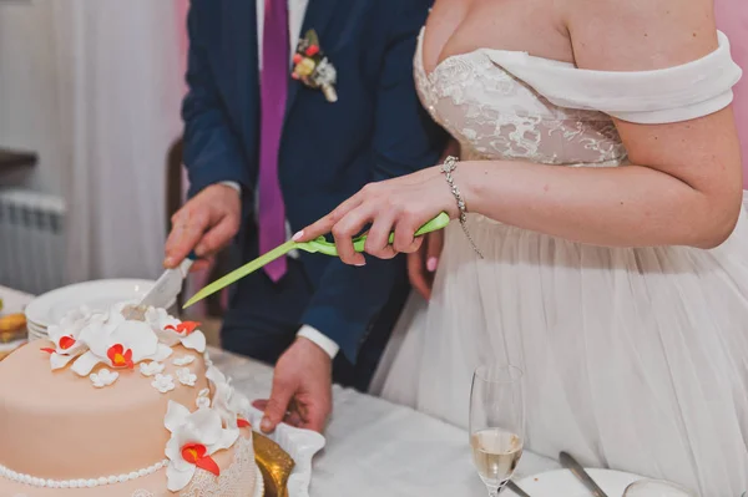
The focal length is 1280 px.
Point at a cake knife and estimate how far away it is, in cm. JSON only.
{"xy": [304, 247], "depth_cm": 134.4}
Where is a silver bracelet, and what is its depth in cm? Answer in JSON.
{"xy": [459, 198], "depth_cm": 133.5}
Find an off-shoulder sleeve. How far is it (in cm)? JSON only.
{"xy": [632, 85], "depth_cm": 126.6}
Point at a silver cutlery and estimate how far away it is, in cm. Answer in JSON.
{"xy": [163, 288], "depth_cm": 151.4}
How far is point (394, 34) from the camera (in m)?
1.682
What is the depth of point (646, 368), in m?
1.396
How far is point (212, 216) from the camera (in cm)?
171.1
